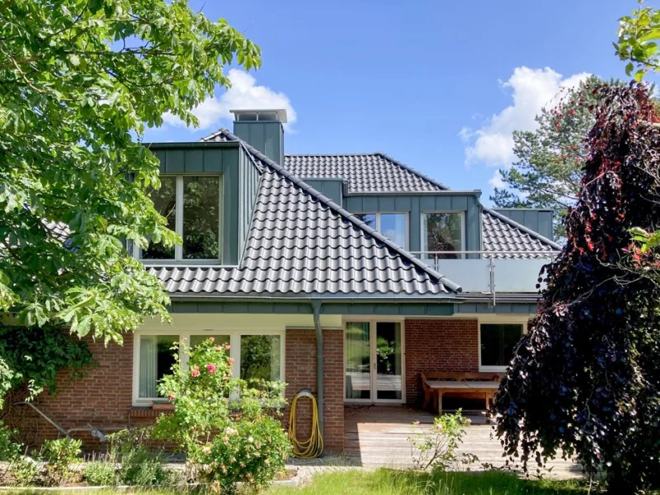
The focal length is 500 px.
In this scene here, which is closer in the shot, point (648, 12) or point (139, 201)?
point (648, 12)

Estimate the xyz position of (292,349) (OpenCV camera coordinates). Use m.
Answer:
(-0.63, 1.72, 8.43)

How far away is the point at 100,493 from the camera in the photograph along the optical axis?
20.8 ft

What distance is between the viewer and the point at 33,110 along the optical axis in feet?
15.8

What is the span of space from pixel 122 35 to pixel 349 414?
1060 centimetres

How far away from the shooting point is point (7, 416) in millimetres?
8258

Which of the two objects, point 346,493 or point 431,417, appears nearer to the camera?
point 346,493

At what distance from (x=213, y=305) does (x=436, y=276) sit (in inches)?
142

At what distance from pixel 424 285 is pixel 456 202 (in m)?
7.07

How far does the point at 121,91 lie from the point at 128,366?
17.7 ft

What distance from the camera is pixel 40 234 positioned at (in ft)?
16.0

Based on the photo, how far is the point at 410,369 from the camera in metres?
14.6

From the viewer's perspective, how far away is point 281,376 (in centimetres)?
849

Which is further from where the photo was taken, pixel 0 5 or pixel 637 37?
pixel 0 5

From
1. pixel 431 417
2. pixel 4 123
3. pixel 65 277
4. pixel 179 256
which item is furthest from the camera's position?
pixel 431 417

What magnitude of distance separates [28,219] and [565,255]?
6.35m

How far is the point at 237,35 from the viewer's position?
209 inches

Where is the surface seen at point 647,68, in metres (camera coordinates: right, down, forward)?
(1.84, -1.03, 2.89)

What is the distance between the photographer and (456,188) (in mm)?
14820

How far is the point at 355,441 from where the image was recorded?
978 centimetres

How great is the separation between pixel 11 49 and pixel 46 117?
69cm

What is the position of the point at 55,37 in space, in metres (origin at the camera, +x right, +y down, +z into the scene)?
(-2.69, -2.06, 4.90)

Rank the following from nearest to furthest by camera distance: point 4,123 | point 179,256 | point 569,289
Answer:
point 4,123 → point 569,289 → point 179,256
